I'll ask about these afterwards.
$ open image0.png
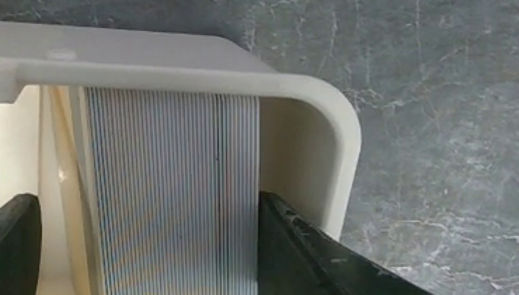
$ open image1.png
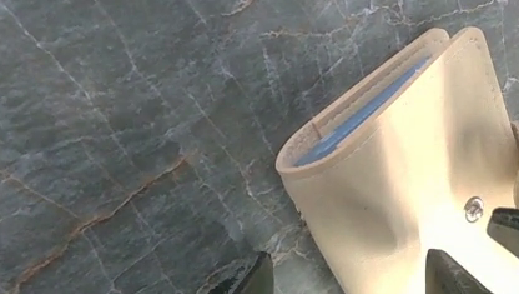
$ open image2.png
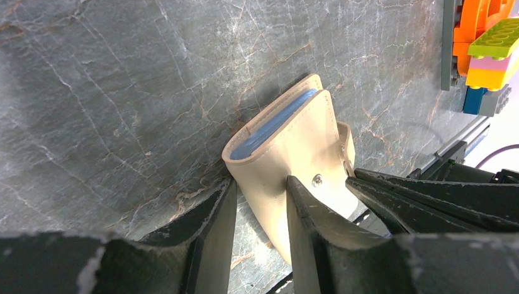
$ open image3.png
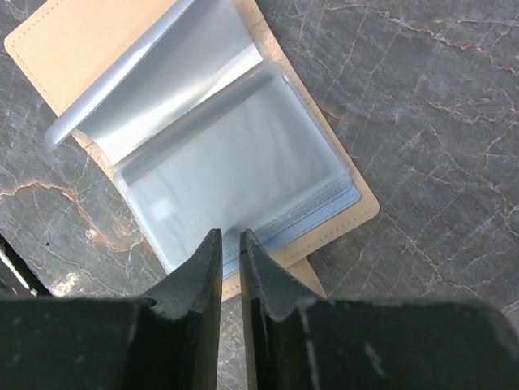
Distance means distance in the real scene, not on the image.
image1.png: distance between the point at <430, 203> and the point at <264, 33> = 6.5 cm.
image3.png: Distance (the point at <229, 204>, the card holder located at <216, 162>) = 2.0 cm.
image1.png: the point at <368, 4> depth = 16.1 cm.
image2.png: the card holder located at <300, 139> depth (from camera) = 14.4 cm.
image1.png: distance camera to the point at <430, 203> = 14.9 cm.
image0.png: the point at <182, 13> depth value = 17.0 cm.
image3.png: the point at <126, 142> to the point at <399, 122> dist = 12.6 cm.
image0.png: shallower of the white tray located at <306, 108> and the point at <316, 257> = The point at <316, 257>.
